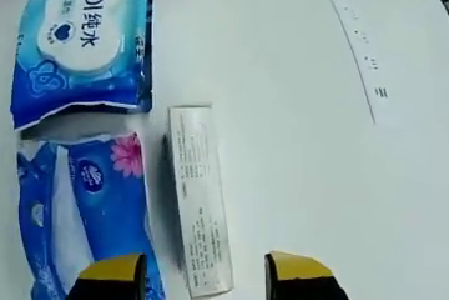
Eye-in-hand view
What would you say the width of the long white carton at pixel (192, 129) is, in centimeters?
2.7 centimeters
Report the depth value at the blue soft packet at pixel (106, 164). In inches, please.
6.3 inches
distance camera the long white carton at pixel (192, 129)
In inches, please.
6.2 inches
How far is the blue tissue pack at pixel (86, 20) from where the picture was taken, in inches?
7.2 inches
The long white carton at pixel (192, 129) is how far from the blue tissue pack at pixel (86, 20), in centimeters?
12.9 centimeters
